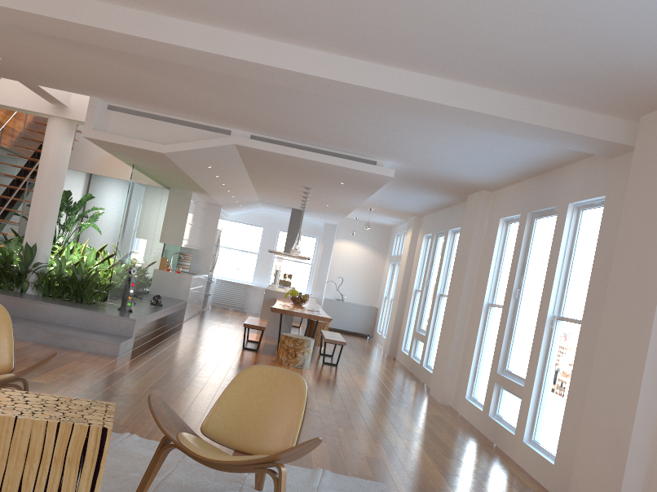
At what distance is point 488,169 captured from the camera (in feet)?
24.5

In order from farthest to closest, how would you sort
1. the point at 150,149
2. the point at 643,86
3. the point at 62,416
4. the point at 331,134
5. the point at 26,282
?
the point at 26,282
the point at 150,149
the point at 331,134
the point at 643,86
the point at 62,416

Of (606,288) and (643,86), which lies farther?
(606,288)

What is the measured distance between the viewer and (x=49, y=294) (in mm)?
9015

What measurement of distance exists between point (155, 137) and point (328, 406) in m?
3.53

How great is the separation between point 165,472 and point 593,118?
3683 millimetres

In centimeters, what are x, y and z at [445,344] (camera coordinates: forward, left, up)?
(922, -151, -127)

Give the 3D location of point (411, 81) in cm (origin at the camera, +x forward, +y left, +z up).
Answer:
(500, -57, 113)

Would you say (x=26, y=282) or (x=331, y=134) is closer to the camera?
(x=331, y=134)

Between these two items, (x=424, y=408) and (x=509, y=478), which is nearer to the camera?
(x=509, y=478)

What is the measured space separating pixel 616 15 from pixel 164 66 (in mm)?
3680

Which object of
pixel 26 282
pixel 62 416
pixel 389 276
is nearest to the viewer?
pixel 62 416

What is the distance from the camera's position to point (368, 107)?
5902 mm

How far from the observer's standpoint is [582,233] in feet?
20.2

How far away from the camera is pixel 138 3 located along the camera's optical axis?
4.77m

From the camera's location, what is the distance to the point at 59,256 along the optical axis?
10004 millimetres

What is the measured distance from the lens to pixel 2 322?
470 cm

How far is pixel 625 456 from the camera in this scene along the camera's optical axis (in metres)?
4.19

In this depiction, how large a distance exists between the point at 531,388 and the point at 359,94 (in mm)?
2994

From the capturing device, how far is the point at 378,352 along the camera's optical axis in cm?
1396

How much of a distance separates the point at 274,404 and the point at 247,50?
239 cm

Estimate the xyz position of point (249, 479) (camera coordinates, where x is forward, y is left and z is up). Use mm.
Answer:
(4330, 474, -1407)

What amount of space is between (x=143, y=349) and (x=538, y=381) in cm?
474
